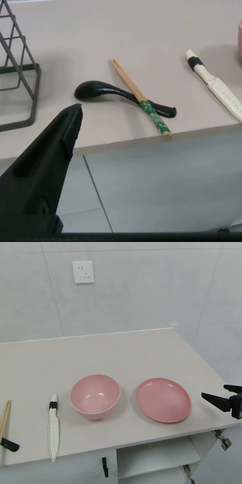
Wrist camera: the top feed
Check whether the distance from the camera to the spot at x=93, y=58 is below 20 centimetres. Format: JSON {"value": false}
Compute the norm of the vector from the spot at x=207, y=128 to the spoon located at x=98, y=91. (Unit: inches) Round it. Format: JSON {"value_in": 7}
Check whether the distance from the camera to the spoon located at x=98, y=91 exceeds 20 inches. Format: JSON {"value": false}
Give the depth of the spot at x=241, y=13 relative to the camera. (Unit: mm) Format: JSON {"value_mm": 577}
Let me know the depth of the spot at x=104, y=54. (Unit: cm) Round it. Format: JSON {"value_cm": 45}
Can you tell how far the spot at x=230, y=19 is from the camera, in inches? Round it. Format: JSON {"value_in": 22}
